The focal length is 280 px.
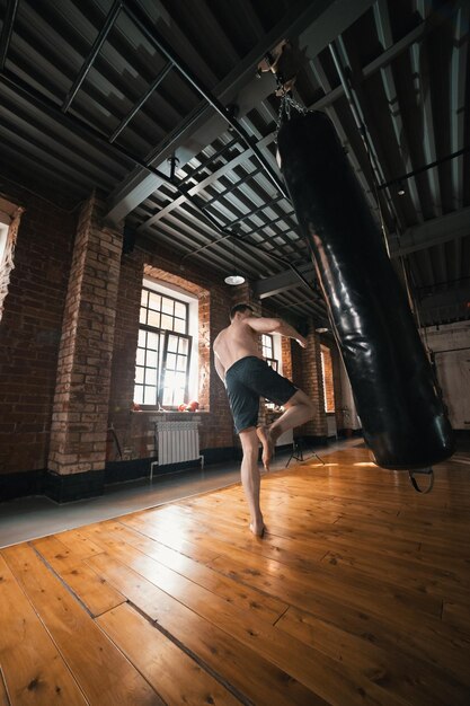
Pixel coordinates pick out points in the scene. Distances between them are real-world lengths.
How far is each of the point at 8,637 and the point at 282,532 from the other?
1.49 metres

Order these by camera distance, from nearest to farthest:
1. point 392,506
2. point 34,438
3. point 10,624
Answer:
point 10,624 < point 392,506 < point 34,438

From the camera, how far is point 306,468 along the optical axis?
4363 millimetres

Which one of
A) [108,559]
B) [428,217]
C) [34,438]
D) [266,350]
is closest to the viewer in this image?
[108,559]

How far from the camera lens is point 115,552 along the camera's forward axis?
5.62 feet

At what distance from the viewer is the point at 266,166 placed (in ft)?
9.04

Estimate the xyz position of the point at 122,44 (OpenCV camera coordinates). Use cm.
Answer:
(-93, -253, 231)

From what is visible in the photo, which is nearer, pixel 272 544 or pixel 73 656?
pixel 73 656

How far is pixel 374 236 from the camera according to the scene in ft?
3.09

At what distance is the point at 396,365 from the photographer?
0.80m

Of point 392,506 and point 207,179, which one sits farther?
point 207,179

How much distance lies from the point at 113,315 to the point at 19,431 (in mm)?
1605

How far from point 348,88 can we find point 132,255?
11.0ft

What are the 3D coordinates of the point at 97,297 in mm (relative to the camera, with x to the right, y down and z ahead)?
(-1675, -680, 3422)

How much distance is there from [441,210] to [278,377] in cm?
424

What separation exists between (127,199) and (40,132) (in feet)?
3.29

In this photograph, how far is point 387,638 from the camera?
3.25 ft

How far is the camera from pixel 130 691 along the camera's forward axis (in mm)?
807

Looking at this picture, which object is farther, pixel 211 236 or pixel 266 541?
pixel 211 236

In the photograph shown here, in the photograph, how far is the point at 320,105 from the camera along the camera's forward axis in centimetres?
271

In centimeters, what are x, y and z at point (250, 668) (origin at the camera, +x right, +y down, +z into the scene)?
(5, 99, 88)

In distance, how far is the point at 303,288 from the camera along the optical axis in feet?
21.9

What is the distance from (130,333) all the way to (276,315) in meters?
4.44
